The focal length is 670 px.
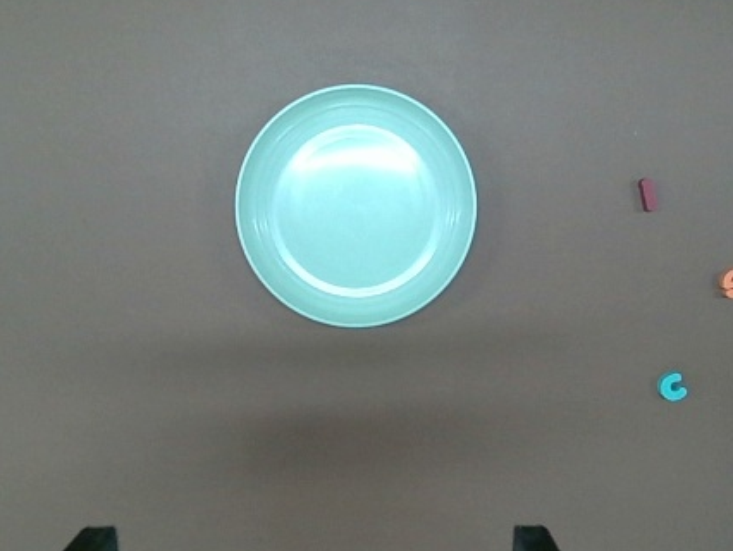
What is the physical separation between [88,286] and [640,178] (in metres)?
0.486

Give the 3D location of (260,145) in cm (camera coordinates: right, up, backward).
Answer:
(-8.6, 10.6, -54.5)

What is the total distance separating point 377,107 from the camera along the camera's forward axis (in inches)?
21.66

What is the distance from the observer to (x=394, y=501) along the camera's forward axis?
602 mm

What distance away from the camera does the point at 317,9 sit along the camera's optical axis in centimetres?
55.5

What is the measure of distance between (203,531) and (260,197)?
30.9cm

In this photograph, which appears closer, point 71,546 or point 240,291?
point 71,546

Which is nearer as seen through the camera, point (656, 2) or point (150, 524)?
point (656, 2)

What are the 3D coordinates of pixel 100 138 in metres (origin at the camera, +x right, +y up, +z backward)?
(-0.225, 0.116, -0.563)

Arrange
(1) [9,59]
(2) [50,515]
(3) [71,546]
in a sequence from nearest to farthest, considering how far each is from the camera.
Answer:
1. (3) [71,546]
2. (1) [9,59]
3. (2) [50,515]

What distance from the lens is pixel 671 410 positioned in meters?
0.597

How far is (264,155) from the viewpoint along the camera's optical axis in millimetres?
549

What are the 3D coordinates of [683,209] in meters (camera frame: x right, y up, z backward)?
(0.274, 0.057, -0.577)

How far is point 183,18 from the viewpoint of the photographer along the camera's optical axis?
553 millimetres

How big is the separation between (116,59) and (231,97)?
0.331 ft

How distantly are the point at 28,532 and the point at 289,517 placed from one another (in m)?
0.241

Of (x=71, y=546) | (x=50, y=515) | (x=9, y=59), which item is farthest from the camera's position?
(x=50, y=515)

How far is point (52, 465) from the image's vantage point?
594 mm

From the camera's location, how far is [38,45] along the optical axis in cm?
55.4

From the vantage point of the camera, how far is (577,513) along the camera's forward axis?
60.6 cm

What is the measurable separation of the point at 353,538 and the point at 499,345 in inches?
8.72

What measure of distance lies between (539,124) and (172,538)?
0.492 metres

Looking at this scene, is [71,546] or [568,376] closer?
[71,546]
